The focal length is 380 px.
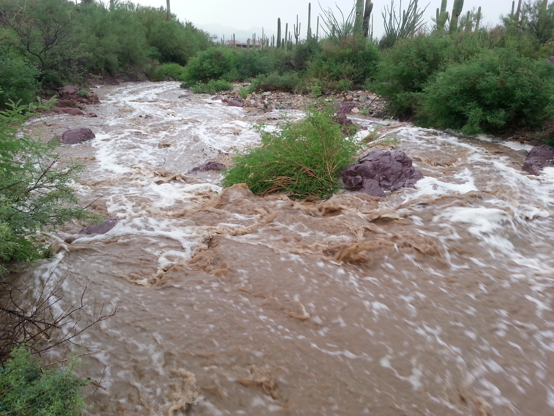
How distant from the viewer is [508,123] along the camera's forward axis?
741cm

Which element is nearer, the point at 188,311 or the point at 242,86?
the point at 188,311

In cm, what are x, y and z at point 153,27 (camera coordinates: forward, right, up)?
(2475, -797, 1167)

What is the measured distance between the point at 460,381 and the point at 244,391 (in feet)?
4.06

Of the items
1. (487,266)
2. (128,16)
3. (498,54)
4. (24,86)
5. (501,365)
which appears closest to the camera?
(501,365)

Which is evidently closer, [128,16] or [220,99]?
[220,99]

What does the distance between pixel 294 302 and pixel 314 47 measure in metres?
16.5

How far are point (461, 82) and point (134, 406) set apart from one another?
7.54m

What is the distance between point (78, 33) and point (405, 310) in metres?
18.0

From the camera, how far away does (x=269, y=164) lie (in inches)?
204

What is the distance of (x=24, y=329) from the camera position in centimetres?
200

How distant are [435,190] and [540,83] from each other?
351 cm

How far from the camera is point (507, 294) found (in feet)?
9.70

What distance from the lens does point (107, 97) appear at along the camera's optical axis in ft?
45.9

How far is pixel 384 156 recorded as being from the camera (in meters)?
5.35

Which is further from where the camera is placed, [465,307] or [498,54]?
[498,54]

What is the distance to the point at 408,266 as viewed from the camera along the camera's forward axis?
3.27 meters

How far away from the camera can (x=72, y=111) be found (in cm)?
1070

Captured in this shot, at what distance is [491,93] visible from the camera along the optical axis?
6863 mm

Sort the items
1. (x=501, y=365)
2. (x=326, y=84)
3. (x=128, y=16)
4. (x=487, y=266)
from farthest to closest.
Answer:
1. (x=128, y=16)
2. (x=326, y=84)
3. (x=487, y=266)
4. (x=501, y=365)

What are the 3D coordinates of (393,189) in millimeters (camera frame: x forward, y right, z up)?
(5113, 1555, 246)

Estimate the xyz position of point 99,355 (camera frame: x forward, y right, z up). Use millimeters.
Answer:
(2250, -1047, -864)

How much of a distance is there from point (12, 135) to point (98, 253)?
3.85 ft
